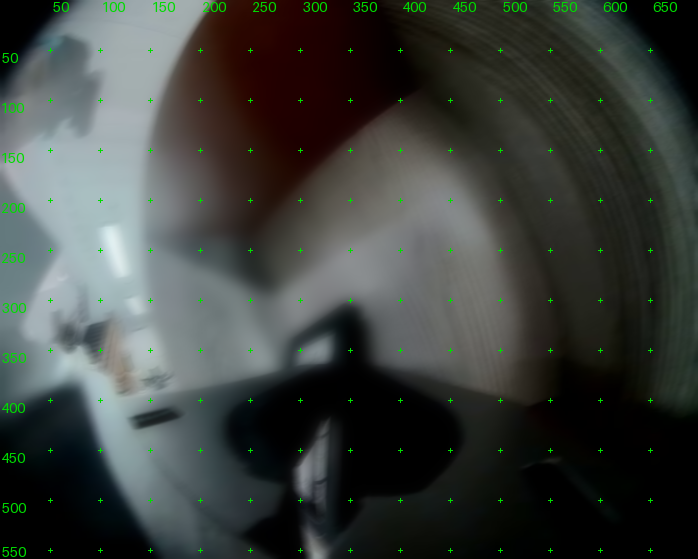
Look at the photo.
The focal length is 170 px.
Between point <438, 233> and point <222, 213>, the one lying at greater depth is point <222, 213>.
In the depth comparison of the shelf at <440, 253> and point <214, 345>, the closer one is the shelf at <440, 253>.
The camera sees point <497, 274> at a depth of 9.6 cm.
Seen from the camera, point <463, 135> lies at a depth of 8.9 cm.
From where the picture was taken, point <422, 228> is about 11.8 cm away.
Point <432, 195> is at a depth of 11.1 cm.
